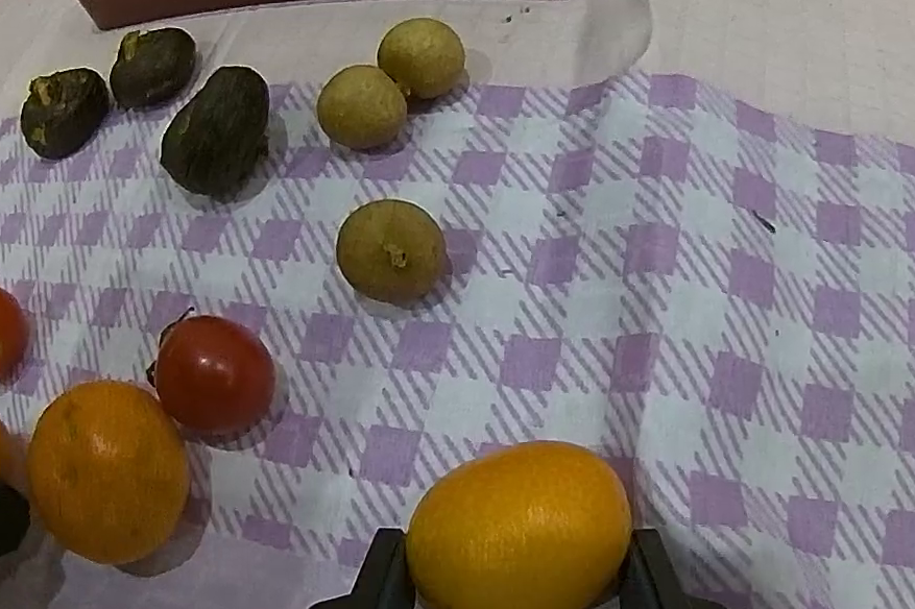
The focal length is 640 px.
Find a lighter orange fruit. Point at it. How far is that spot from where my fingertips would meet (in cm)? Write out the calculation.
Where the fingertips would meet: at (519, 559), depth ≈ 12.9 cm
Lighter orange fruit: at (521, 533), depth ≈ 10.0 cm
Ahead = object depth - fingertip depth = 10.0 - 12.9 = -2.9 cm
Right of the fingertips ≈ 0.0 cm
Down from the fingertips ≈ -1.3 cm
Distance = sqrt(ahead^2 + right^2 + down^2) = sqrt((-2.9)^2 + 0.0^2 + (-1.3)^2) = 3.2 cm
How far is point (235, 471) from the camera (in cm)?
14.2
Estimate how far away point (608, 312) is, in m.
0.14
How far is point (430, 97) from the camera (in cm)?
16.8
